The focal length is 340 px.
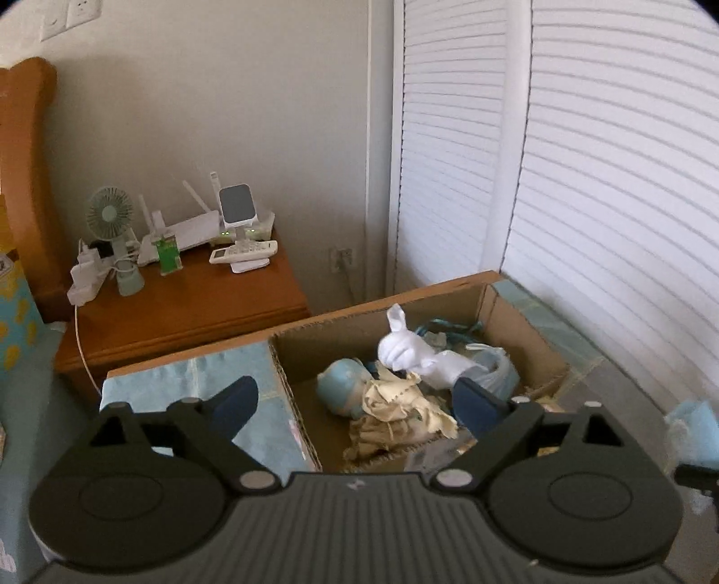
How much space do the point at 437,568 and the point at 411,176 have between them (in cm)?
82.9

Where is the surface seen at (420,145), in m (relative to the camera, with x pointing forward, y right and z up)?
(0.705, 0.151, 0.362)

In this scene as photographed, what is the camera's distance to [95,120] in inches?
20.02

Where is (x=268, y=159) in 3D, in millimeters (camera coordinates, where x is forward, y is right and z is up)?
(752, -214, 351)

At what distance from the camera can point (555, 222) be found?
0.39 metres

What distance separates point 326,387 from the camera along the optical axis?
25.5 cm

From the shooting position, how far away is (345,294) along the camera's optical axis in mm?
1070

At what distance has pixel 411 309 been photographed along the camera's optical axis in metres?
0.31

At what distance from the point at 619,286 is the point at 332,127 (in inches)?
28.56

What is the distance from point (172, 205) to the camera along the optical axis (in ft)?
2.33

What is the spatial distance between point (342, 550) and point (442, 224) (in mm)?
725

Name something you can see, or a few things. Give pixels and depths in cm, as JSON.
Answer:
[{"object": "pale blue round toy", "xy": [339, 389], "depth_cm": 25.0}]

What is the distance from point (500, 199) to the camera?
46.8 cm

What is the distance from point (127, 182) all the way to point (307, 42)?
544mm

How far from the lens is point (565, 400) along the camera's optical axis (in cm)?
28.3

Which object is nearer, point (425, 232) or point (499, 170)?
point (499, 170)

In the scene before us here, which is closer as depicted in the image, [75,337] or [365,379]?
[365,379]

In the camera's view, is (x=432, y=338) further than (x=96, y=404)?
No
